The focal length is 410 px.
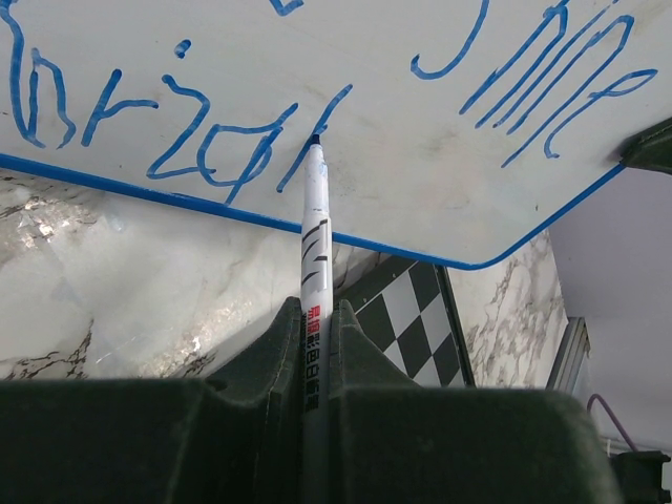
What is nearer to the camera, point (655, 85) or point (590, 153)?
point (655, 85)

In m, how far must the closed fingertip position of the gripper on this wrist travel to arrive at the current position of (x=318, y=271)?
0.03

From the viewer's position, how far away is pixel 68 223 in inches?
6.18

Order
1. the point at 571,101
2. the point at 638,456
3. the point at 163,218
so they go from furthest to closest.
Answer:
the point at 638,456 → the point at 163,218 → the point at 571,101

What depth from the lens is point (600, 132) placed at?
0.590ft

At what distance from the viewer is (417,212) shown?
198 millimetres

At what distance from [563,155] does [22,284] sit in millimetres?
227

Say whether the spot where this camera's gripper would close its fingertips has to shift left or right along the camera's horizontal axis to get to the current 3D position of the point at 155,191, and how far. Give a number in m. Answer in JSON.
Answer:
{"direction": "left", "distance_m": 0.063}

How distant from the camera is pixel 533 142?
0.576 ft

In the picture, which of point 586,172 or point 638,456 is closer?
point 586,172

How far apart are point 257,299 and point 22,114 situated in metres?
0.13

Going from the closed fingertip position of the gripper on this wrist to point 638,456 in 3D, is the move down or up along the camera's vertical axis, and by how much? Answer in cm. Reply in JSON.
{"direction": "down", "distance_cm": 21.9}

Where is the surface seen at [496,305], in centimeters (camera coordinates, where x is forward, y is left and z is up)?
(46.7, -17.9, -5.5)

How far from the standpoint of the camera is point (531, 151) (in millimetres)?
181

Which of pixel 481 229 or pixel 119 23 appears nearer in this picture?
pixel 119 23

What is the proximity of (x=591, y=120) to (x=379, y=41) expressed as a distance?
10.8 cm

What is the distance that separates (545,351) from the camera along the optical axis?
1.951 feet

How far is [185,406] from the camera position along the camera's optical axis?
33 mm

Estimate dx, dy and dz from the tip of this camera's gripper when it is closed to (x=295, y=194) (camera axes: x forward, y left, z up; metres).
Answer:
(0.023, 0.012, 0.045)

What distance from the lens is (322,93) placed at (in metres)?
0.13

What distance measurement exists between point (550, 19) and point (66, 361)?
0.676 ft

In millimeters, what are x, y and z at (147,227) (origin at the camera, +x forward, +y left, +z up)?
(179, 84, 13)

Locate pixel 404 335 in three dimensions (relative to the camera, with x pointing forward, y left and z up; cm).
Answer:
(28.6, -4.6, -5.4)

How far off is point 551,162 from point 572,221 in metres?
0.53

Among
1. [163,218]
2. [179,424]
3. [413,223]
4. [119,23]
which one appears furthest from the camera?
[413,223]

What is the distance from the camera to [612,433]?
2.659 feet
